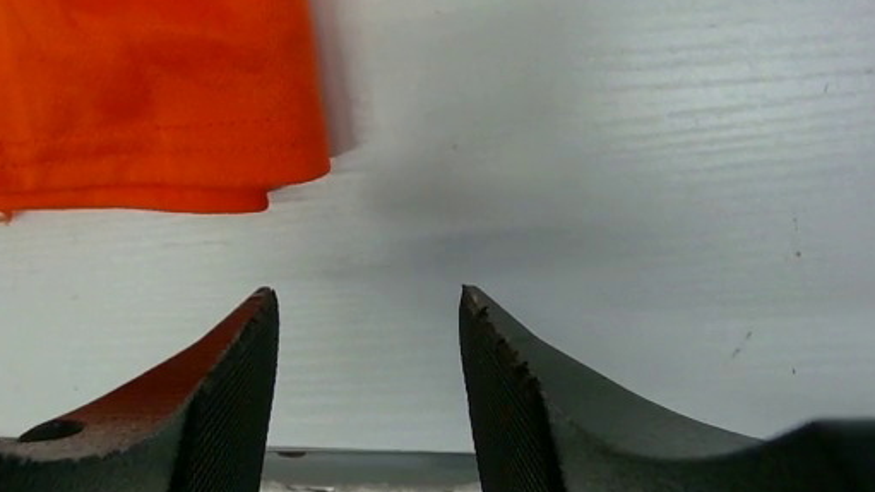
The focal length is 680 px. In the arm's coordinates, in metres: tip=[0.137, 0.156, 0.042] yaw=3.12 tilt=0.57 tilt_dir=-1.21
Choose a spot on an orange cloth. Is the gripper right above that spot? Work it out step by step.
Orange cloth: pixel (64, 19)
Where the gripper would land: (402, 231)
Error right in the image ≈ -0.086 m
Error up in the image ≈ 0.055 m
Image right, in the arm's axes = (cos(yaw), sin(yaw)) = (cos(3.12), sin(3.12)) = (-1.000, 0.022)
Image up, in the arm's axes = (-sin(yaw), cos(yaw)) = (-0.022, -1.000)
Move = error right * image right + error up * image up = -0.086 * (-1.000, 0.022) + 0.055 * (-0.022, -1.000) = (0.085, -0.057) m
New position = tip + move = (0.137, 0.156) + (0.085, -0.057) = (0.222, 0.099) m
Distance to move = sqrt(0.085^2 + (-0.057)^2) = 0.102 m
Lined up (within 0.02 m)? 0.102 >= 0.02, so no
